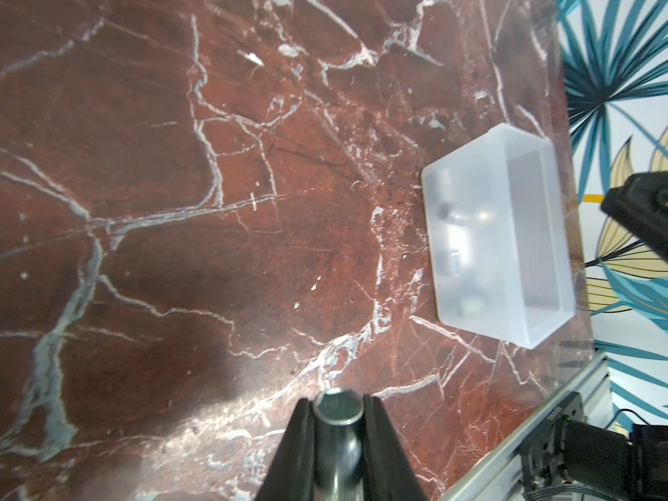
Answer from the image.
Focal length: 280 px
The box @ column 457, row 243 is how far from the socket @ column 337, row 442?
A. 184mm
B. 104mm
A.
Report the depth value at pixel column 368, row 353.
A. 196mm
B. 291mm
A.
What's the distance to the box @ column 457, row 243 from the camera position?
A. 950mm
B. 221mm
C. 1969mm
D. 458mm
B.
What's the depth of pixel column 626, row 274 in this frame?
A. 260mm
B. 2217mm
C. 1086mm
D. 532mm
D.
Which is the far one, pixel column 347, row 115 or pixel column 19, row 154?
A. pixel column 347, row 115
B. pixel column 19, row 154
A.
